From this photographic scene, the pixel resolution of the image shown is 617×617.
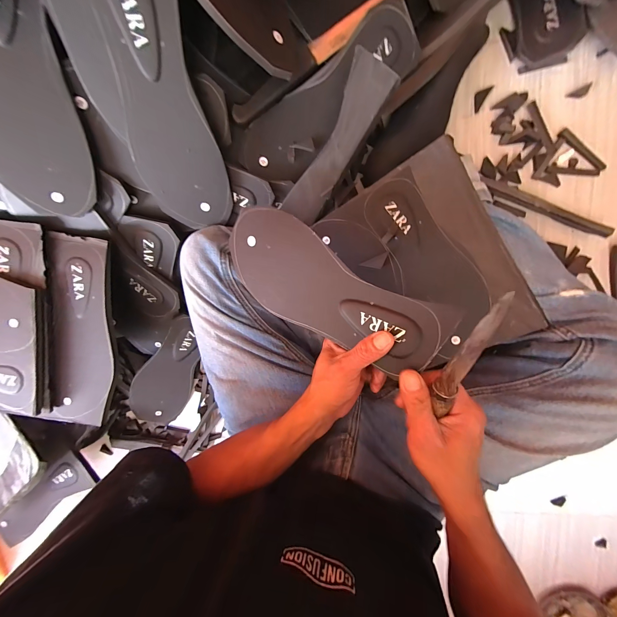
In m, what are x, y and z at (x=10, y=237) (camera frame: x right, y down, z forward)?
(-0.377, -0.090, 0.339)

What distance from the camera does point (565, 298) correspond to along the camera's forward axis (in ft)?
1.057

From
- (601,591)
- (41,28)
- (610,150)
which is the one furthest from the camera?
(601,591)

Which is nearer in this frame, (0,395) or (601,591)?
(0,395)

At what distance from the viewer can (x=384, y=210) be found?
359mm

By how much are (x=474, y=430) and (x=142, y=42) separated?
0.465m

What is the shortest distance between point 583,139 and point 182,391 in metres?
0.788

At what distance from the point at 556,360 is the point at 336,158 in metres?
0.361

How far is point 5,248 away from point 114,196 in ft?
0.497

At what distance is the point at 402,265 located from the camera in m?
0.367

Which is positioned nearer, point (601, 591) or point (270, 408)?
point (270, 408)

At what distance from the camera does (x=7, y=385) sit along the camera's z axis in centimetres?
36.7

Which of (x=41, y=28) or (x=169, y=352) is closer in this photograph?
(x=41, y=28)

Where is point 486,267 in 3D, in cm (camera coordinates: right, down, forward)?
(22.3, -5.2, 33.8)

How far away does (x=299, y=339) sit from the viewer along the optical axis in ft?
1.349

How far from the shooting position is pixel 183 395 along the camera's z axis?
52.6 centimetres

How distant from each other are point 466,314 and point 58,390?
57.7cm

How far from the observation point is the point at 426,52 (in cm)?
33.4

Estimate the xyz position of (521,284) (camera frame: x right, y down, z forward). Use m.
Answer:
(0.262, -0.029, 0.330)

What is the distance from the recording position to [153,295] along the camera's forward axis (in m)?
0.422

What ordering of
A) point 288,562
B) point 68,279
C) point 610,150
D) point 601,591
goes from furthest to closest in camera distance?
point 601,591
point 610,150
point 68,279
point 288,562

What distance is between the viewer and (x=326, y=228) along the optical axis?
0.385 meters

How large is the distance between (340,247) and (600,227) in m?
0.388
